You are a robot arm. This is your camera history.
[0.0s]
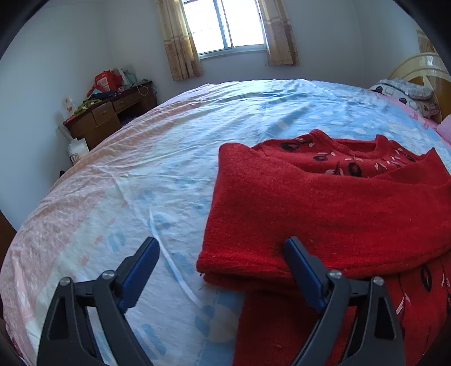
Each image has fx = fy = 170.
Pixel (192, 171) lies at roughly 9.3in from the camera.
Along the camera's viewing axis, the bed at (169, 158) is 11.1in out.
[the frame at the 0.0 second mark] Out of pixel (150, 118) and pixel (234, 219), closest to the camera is pixel (234, 219).
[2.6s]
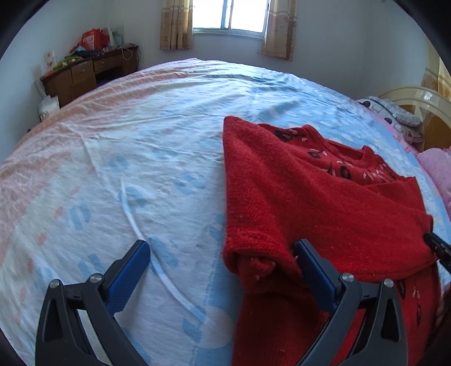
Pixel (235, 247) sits 3.1in from the camera.
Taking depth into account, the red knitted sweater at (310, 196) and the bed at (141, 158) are 6.7in apart.
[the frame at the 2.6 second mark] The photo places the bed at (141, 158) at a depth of 6.8in.
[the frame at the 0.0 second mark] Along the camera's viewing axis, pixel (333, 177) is 5.9in out.
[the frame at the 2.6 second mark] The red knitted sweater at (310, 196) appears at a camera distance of 4.9in.
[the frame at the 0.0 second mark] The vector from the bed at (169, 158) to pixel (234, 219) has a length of 8.0in.
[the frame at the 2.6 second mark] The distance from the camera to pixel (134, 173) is 6.1in.
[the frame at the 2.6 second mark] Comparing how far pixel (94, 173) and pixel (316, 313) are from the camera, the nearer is pixel (316, 313).
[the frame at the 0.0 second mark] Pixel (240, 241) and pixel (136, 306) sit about 4.0in from each other.
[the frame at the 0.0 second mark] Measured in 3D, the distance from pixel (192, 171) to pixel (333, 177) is 7.0in.
